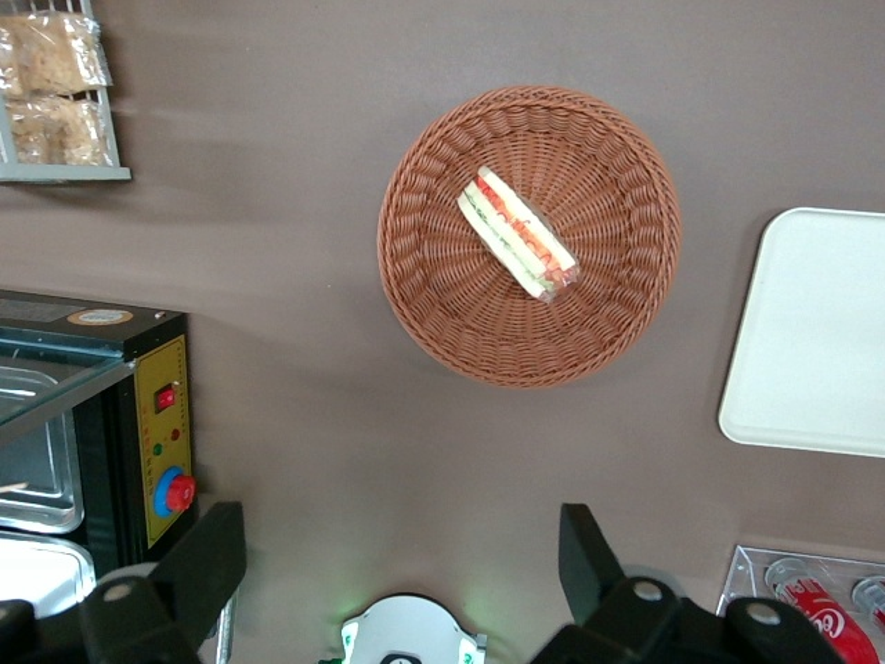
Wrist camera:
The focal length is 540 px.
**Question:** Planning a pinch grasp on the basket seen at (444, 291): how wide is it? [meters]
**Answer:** 0.289 meters.

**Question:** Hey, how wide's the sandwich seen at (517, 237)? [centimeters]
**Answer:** 5.1 centimeters.

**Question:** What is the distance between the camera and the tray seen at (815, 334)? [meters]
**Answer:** 0.576 meters.

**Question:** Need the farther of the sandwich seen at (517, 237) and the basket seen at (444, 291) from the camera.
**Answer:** The basket.

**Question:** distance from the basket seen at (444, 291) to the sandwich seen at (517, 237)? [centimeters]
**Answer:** 13.2 centimeters.

